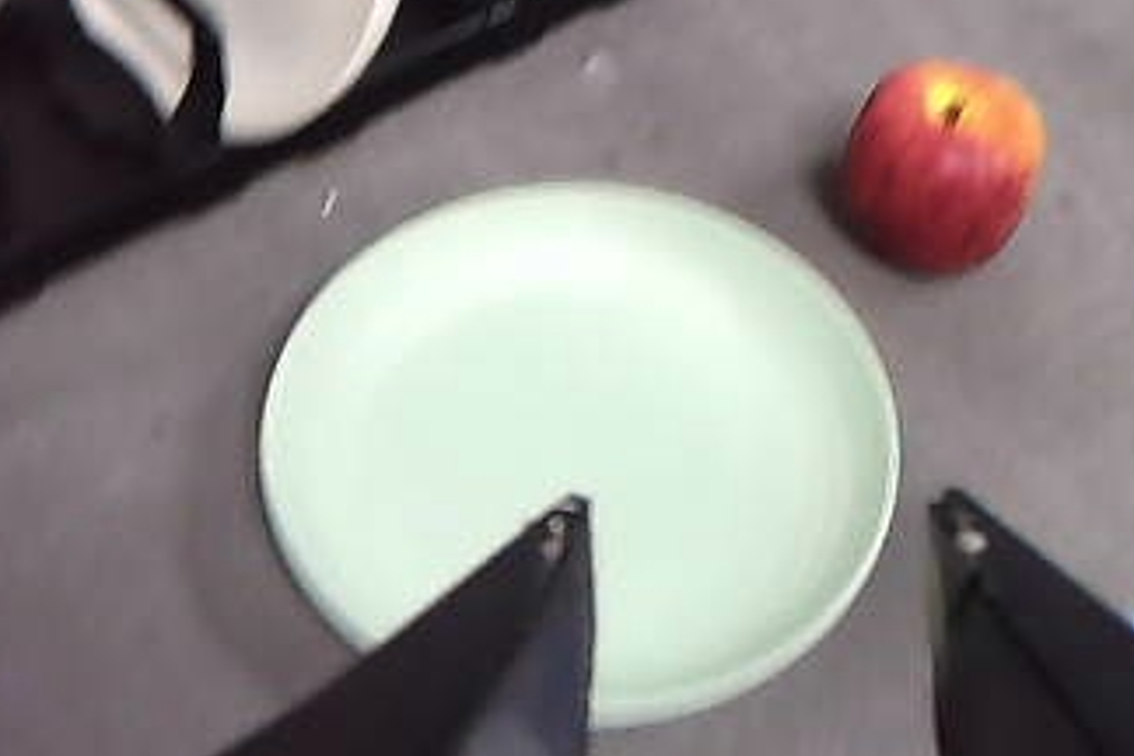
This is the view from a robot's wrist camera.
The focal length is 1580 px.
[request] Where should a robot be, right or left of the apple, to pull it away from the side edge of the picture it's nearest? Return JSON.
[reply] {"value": "left"}
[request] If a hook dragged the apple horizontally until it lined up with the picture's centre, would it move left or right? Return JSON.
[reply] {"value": "left"}
